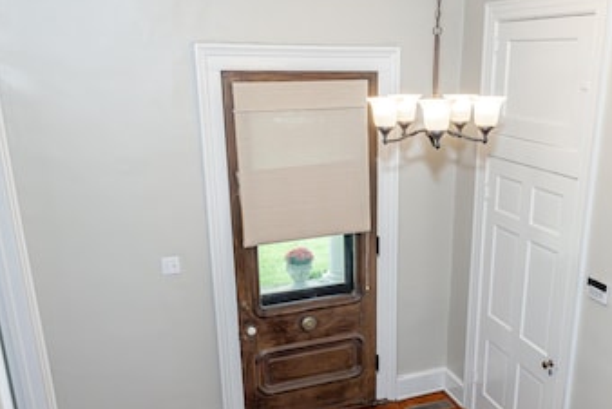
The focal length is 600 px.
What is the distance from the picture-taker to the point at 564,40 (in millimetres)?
2748

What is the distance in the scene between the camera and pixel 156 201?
11.0ft

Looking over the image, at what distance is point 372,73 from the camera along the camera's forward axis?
354 cm

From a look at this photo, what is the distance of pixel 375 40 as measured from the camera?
11.4ft

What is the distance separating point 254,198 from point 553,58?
1.74 meters

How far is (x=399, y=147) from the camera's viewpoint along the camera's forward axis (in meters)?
3.68

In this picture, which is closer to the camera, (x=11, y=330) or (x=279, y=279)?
(x=11, y=330)

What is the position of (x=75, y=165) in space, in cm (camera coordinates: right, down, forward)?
(-114, -19, 320)

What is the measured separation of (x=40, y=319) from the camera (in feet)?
10.7

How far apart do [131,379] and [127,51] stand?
1.80 meters

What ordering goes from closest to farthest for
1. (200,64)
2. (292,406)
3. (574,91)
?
(574,91) < (200,64) < (292,406)

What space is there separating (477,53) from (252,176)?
1460 mm

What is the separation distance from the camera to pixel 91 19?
3.08 metres

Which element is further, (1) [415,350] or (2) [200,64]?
(1) [415,350]

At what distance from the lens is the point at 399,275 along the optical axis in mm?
3899

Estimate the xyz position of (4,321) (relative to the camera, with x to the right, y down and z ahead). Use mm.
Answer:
(-1459, 581, 3107)

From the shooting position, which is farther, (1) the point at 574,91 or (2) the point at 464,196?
(2) the point at 464,196

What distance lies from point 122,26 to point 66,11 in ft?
0.80

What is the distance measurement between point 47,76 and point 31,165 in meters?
0.44

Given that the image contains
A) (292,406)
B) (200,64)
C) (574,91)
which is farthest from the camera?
(292,406)

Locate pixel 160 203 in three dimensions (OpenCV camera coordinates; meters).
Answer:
(-0.77, 0.00, 3.36)

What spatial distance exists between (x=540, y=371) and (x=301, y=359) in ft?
4.95

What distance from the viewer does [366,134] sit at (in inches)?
141
